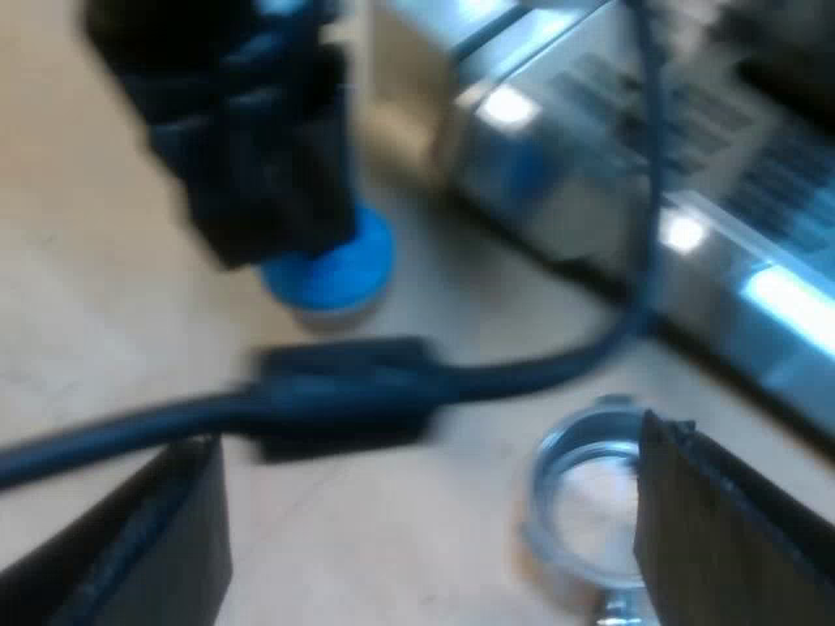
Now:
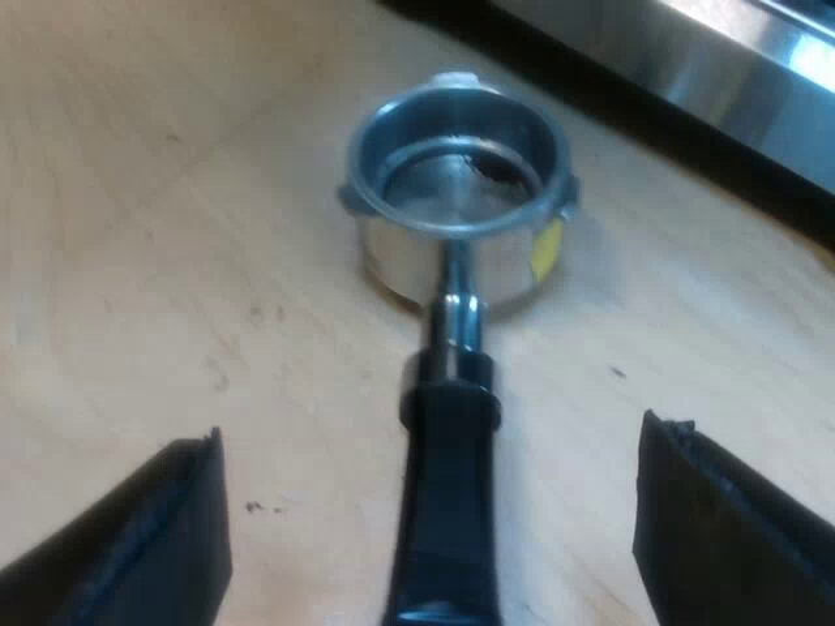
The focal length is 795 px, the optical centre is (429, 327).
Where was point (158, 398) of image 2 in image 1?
out of view
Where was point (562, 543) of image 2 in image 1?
out of view
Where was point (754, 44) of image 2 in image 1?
out of view
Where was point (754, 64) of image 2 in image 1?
out of view
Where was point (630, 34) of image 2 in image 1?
[774, 351]
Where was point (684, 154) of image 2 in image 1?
[810, 436]
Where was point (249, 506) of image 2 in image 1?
out of view
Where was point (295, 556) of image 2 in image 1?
out of view
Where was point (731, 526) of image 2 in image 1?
on the gripper
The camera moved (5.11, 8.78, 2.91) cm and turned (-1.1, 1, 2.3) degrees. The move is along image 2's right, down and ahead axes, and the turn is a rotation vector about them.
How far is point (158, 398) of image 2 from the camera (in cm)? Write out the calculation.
Match in image 1: out of view, so can't triangulate
Depth by eye ≈ 21.6 cm
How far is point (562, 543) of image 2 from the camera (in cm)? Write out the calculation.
Match in image 1: out of view, so can't triangulate
Depth by eye ≈ 20.0 cm
